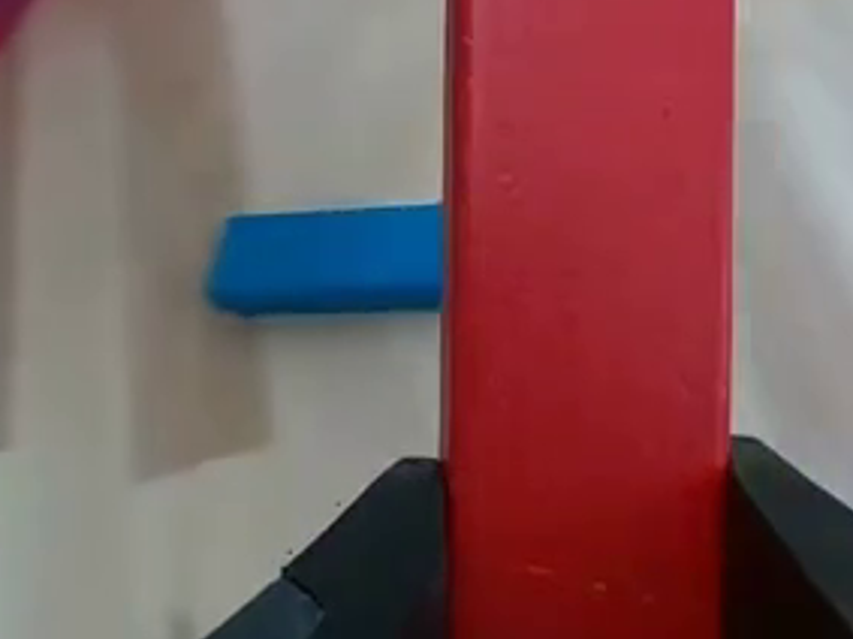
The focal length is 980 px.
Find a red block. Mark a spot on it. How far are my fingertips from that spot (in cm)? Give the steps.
Where the fingertips would meet: at (545, 495), depth ≈ 10.9 cm
Red block: at (589, 155), depth ≈ 9.6 cm
Ahead = object depth − fingertip depth = 9.6 − 10.9 = -1.3 cm
Right of the fingertips ≈ 0.3 cm
Down from the fingertips ≈ -3.6 cm
Straight-line distance = √(ahead² + right² + down²) = √((-1.3)² + 0.3² + (-3.6)²) = 3.8 cm
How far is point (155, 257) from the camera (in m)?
0.333
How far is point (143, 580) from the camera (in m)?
0.279
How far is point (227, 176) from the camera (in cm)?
34.2
